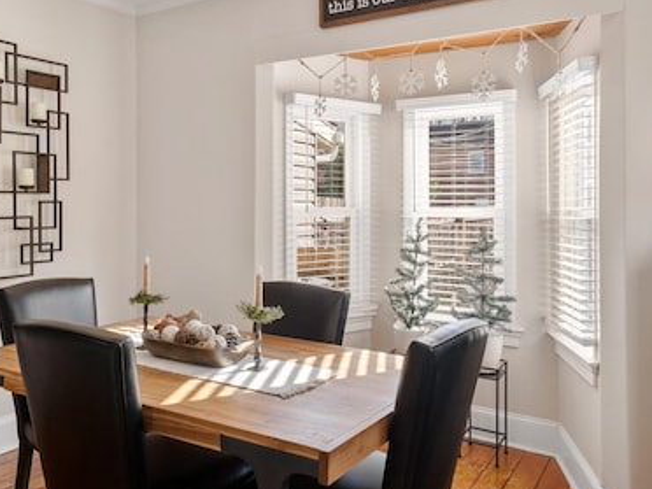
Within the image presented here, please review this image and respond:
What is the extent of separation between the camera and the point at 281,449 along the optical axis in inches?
63.8

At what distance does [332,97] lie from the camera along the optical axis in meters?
4.04

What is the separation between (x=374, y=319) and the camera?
166 inches

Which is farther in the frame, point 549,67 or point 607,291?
point 549,67

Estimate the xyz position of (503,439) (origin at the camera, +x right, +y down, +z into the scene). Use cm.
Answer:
(96, 106, 361)

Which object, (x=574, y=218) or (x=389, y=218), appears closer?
(x=574, y=218)

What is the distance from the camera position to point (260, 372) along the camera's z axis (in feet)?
7.29

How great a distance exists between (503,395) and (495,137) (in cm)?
150

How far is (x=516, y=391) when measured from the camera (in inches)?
148

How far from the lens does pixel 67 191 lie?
369cm

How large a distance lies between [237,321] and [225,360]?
1.50 meters

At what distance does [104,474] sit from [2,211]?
2107mm

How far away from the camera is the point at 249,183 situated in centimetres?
370

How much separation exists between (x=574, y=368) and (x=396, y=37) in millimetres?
1868

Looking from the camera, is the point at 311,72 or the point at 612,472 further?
the point at 311,72

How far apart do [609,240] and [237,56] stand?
7.28 feet

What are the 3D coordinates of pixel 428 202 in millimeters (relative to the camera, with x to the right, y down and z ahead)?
(639, -269, 4079)

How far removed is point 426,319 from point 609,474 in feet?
4.36

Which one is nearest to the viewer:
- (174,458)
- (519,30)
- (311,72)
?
(174,458)

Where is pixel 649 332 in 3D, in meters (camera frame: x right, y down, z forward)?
(1.27, 0.34, 2.64)

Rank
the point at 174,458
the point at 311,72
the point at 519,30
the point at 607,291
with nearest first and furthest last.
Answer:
the point at 174,458 < the point at 607,291 < the point at 519,30 < the point at 311,72

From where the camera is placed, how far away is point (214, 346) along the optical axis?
7.47 ft

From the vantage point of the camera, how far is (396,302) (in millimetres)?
3867
